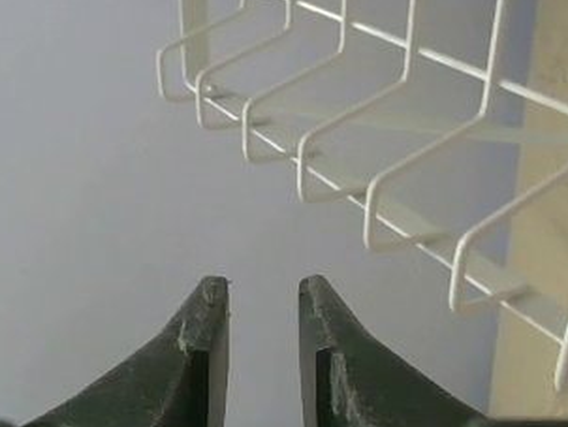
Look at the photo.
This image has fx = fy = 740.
From the lens, point x=380, y=360 is about 98mm away.
The distance of point x=335, y=6 from point x=384, y=64 is about 59mm.
The camera sees point x=508, y=369 at a depth of 533mm.
Taking depth into account, point x=427, y=32 and point x=508, y=369 are 259mm apart.
The actual distance between point x=380, y=360 and point x=315, y=296 is close to 31mm.
Looking at point x=335, y=6 and point x=61, y=379, the one further back is point x=61, y=379.
Point x=427, y=32 sits 570mm from the camera.
